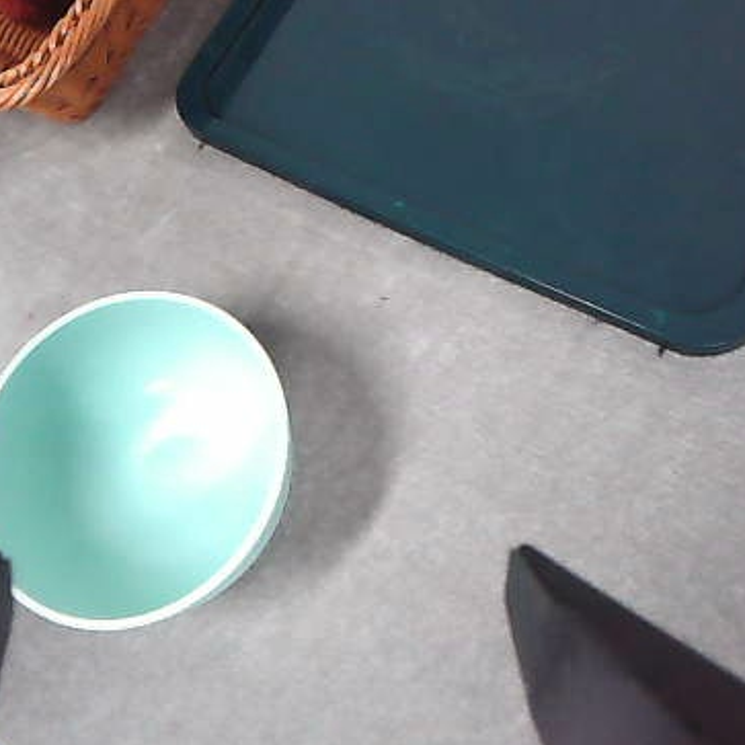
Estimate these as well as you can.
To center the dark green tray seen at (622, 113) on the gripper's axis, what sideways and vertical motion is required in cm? 14.2 centimeters to the right, 2.9 centimeters up
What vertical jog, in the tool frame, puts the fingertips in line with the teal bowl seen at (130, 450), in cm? 10.0 centimeters down
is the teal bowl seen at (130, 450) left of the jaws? Yep
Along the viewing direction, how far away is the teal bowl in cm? Roughly 37.6 centimeters
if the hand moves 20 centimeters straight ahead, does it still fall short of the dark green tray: Yep
